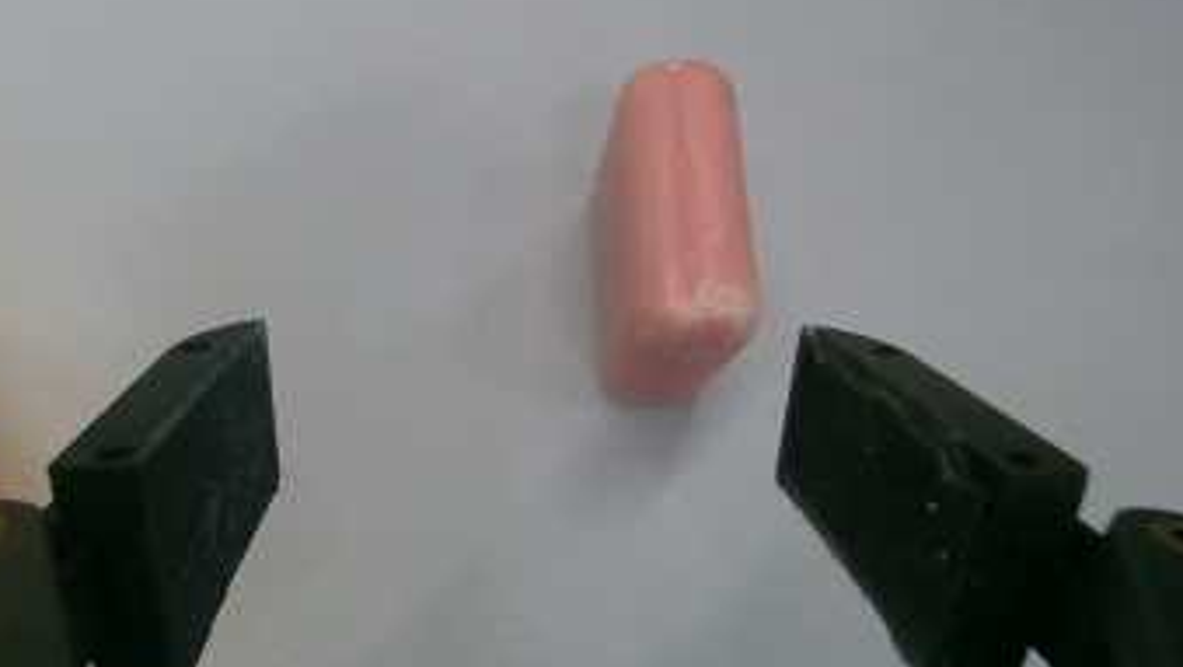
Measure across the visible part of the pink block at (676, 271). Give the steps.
True size ~ 8.7 cm
Edges: (668, 60), (681, 402)
Apparent size = sqrt((681 - 668)**2 + (402 - 60)**2) = 342 px
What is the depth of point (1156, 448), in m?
0.21
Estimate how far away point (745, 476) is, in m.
0.21
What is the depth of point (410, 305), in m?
0.22
